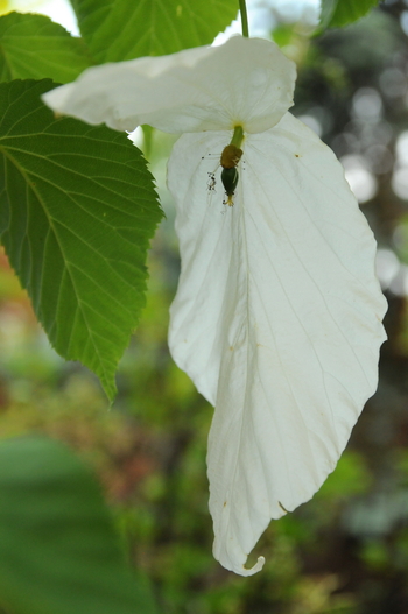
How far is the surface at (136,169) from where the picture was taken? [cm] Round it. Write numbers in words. thirty centimetres
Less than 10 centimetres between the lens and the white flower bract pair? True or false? false
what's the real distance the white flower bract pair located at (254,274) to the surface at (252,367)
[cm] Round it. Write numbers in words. three centimetres
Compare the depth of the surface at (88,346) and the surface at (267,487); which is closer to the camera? the surface at (267,487)
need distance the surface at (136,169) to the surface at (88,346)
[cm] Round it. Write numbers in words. seven centimetres
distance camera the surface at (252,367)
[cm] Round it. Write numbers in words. twenty-nine centimetres
